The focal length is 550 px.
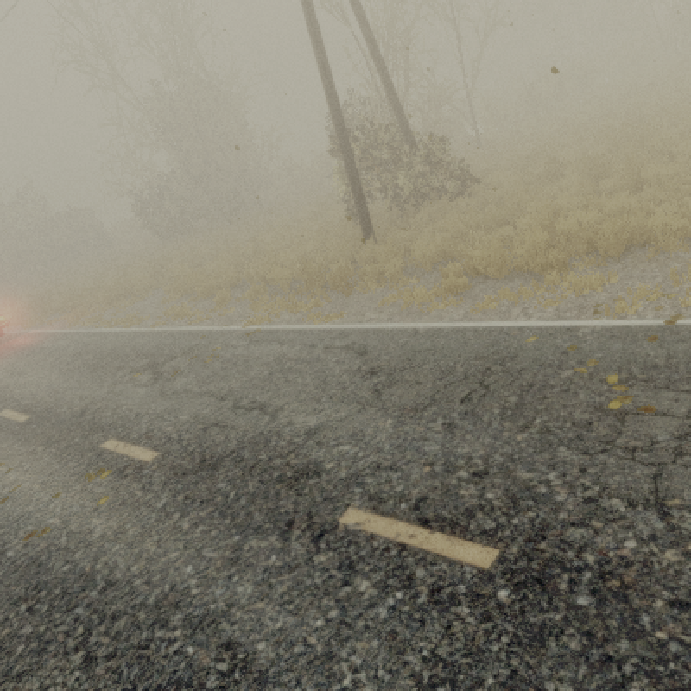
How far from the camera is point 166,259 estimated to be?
23596mm

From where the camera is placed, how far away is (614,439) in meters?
4.12

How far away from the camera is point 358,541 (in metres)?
4.26

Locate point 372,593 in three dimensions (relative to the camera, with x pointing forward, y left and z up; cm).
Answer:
(373, -20, -174)

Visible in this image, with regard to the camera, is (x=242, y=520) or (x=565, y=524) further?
(x=242, y=520)

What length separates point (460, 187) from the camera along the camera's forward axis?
48.8ft

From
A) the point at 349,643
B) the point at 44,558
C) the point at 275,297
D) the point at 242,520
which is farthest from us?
the point at 275,297

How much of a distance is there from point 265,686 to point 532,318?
5427 mm

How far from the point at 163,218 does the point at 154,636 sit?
28.4 metres

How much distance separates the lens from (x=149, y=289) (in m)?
20.9

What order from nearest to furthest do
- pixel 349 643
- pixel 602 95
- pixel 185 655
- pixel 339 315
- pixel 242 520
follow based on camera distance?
1. pixel 349 643
2. pixel 185 655
3. pixel 242 520
4. pixel 339 315
5. pixel 602 95

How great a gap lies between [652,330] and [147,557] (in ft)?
18.1

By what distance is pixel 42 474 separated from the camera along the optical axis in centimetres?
820

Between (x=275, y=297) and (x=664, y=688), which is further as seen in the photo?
(x=275, y=297)

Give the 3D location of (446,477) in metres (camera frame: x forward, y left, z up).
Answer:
(4.54, -0.87, -1.13)

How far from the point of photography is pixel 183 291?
1787 centimetres

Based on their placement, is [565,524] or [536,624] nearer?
[536,624]

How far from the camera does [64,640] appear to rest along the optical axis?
4730mm

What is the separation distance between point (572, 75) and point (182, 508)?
94.5ft

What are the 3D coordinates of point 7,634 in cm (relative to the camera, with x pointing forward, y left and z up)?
(515, 294, -259)
